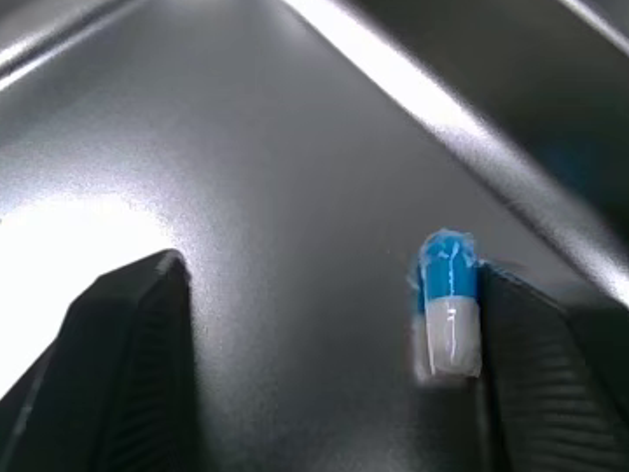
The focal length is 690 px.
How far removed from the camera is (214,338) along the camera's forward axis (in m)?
0.104

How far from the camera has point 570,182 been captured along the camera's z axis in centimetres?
11.6

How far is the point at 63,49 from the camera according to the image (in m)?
0.126

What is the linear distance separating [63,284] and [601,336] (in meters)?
0.075

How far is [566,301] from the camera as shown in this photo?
7.8 centimetres

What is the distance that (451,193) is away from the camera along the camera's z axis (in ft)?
0.399

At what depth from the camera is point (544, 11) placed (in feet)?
0.349

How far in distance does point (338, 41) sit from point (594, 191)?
2.15 inches

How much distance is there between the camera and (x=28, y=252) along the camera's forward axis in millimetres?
105

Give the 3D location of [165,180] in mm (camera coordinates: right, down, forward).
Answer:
(-26, -9, 116)

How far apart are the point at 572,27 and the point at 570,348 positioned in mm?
56

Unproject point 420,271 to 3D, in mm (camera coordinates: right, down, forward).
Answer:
(17, 6, 113)

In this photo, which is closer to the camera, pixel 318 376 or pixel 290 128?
pixel 318 376

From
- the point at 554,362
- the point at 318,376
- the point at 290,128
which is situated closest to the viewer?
the point at 554,362

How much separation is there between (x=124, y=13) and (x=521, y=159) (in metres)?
0.080

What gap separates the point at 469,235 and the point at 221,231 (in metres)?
0.042

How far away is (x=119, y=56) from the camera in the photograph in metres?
0.127

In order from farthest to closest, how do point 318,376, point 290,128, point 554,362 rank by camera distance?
point 290,128 > point 318,376 > point 554,362

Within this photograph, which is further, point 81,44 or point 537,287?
point 81,44

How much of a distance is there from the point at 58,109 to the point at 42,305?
3.8 cm

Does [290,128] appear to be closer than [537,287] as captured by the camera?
No

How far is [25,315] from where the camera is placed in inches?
3.95

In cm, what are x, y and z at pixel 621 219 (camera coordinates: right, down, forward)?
(5.0, -0.3, 11.3)
